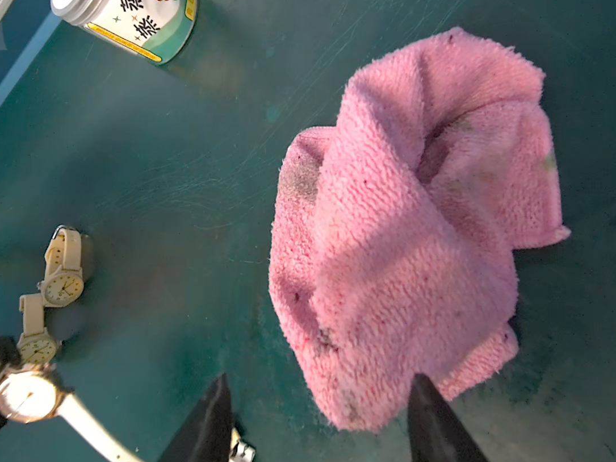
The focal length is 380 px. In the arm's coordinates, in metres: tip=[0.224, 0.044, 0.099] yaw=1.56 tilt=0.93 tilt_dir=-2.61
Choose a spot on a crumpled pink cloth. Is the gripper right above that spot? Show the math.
Crumpled pink cloth: pixel (409, 234)
Where the gripper would land: (313, 407)
Gap right in the image ≈ 0.019 m
Gap up in the image ≈ 0.042 m
Image right, in the arm's axes = (cos(yaw), sin(yaw)) = (cos(1.56), sin(1.56)) = (0.011, 1.000)
Image up, in the arm's axes = (-sin(yaw), cos(yaw)) = (-1.000, 0.011)
Move = gap right × image right + gap up × image up = 0.019 × (0.011, 1.000) + 0.042 × (-1.000, 0.011) = (-0.042, 0.019) m
New position = tip + move = (0.224, 0.044) + (-0.042, 0.019) = (0.182, 0.063) m
Length of the move = √((-0.042)² + 0.019²) = 0.046 m
Lined up (within 0.02 m)? 0.046 ≥ 0.02, so no
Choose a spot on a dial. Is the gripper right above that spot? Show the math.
Dial: pixel (25, 396)
Where the gripper would land: (313, 407)
Gap right in the image ≈ -0.180 m
Gap up in the image ≈ -0.019 m (as if seen from straight overhead; perspective puts the point's pixel above the landing spot)
Image right, in the arm's axes = (cos(yaw), sin(yaw)) = (cos(1.56), sin(1.56)) = (0.011, 1.000)
Image up, in the arm's axes = (-sin(yaw), cos(yaw)) = (-1.000, 0.011)
Move = gap right × image right + gap up × image up = -0.180 × (0.011, 1.000) + (-0.019) × (-1.000, 0.011) = (0.017, -0.180) m
New position = tip + move = (0.224, 0.044) + (0.017, -0.180) = (0.241, -0.136) m
Length of the move = √(0.017² + (-0.180)²) = 0.181 m
Lined up (within 0.02 m)? 0.181 ≥ 0.02, so no
